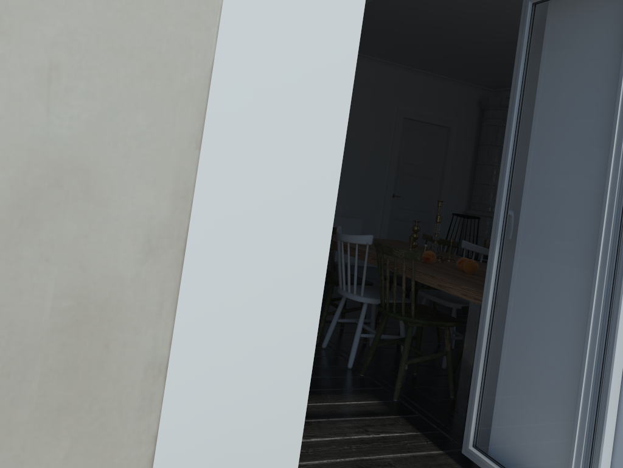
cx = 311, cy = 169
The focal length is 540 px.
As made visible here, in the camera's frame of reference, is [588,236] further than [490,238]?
Yes

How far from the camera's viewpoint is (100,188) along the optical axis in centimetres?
90

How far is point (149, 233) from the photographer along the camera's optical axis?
3.08 feet

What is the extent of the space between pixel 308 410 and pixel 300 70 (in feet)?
6.66

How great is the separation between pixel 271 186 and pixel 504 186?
1484mm

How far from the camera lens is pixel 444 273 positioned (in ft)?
9.83

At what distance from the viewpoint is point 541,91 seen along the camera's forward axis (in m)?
15.7

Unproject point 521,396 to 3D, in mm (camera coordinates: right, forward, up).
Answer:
(5526, 14126, -5959)

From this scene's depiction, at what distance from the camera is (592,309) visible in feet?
6.04

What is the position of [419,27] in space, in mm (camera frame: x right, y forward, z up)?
(1263, 6266, 1662)

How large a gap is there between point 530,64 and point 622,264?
15.3 m

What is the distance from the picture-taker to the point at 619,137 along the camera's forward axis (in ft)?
6.07

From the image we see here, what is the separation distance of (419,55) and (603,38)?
11.1 metres

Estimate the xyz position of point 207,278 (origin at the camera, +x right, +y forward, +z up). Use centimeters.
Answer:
(-21, 107, -22)

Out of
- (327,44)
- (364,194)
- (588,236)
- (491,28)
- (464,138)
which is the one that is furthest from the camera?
(588,236)

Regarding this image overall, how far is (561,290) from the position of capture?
15.1 m

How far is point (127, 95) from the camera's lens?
916 mm

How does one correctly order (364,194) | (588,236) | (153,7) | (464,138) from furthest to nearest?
(588,236) > (464,138) > (364,194) > (153,7)

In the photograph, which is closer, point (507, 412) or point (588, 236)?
point (507, 412)

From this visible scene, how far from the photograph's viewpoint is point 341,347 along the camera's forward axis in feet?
12.3

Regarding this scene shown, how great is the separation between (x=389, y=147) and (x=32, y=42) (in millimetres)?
7577

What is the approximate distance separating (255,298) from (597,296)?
1.32m

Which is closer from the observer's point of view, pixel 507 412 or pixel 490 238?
pixel 490 238
